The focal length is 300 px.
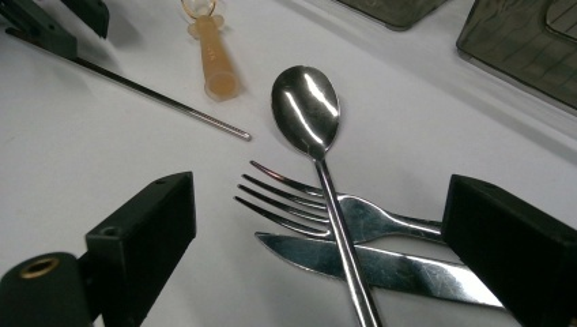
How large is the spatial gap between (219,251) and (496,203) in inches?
4.03

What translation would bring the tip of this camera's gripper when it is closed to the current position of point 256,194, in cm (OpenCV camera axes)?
(-2.4, 0.8, 3.0)

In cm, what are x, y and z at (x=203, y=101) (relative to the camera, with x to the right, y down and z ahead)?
(-5.2, -3.8, 18.1)

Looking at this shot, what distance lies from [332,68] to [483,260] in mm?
142

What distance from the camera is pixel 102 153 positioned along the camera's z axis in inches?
6.50

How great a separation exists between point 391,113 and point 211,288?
4.92 inches

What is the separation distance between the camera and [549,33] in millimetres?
141

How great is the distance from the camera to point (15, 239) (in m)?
0.140

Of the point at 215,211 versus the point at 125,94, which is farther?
the point at 125,94

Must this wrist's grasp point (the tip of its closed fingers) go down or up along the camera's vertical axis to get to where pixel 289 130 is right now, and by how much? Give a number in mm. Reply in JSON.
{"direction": "up", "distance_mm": 24}

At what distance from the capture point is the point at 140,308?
0.200 feet

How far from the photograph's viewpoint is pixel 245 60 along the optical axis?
0.199 m

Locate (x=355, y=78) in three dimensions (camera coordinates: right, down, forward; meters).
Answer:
(0.041, -0.052, 0.180)

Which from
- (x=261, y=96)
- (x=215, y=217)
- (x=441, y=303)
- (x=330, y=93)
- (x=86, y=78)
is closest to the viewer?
(x=441, y=303)

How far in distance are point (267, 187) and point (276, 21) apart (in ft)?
0.464

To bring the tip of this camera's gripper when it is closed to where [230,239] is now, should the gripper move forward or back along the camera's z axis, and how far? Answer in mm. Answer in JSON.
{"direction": "forward", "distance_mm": 19}

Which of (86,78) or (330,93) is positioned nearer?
(330,93)

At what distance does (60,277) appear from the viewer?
0.166ft

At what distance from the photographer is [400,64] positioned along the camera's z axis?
183 mm

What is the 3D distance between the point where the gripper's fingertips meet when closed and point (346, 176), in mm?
37

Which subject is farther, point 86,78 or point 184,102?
point 86,78

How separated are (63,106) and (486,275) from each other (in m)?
0.238

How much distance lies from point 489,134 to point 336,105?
3.09 inches

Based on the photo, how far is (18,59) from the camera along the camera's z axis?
225 mm

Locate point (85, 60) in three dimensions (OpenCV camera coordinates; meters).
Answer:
(-0.151, -0.076, 0.217)

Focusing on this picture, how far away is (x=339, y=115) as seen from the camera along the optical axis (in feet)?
0.517

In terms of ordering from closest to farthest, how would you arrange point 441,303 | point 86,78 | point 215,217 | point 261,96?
1. point 441,303
2. point 215,217
3. point 261,96
4. point 86,78
